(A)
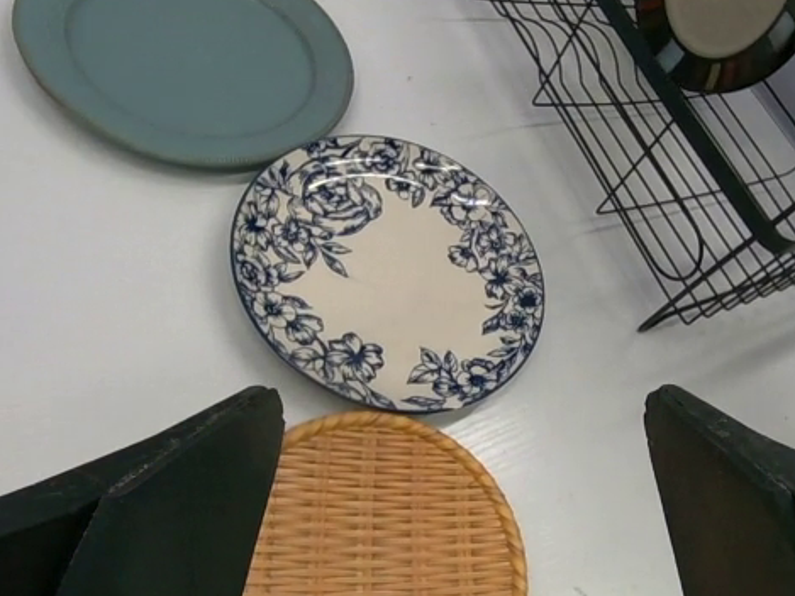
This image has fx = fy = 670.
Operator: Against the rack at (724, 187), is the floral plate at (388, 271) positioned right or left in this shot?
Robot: left
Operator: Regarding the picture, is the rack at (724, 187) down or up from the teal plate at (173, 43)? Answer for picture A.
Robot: down
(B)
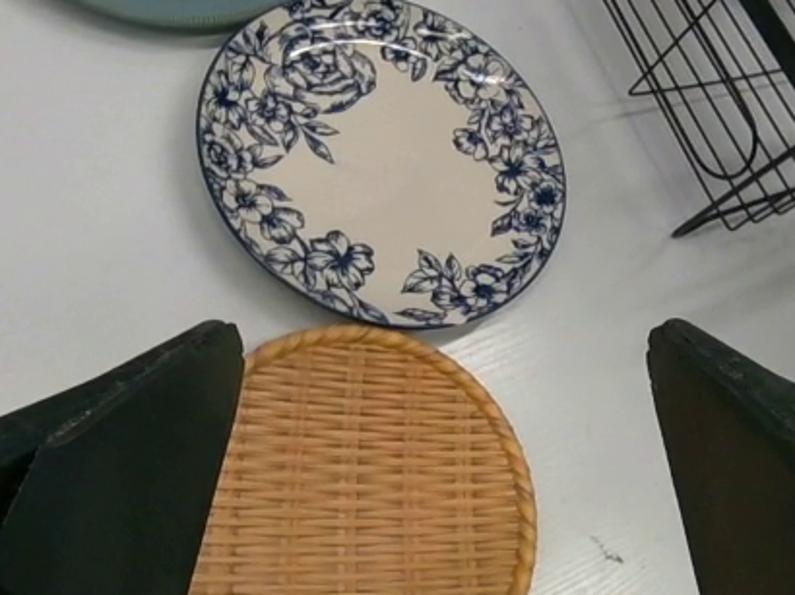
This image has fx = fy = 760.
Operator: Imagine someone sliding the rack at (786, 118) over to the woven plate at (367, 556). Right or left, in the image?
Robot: left
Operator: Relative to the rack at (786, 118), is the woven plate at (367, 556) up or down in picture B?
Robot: down
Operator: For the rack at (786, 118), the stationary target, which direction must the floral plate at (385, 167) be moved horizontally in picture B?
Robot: right
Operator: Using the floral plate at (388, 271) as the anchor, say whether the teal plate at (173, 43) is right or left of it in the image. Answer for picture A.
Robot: left
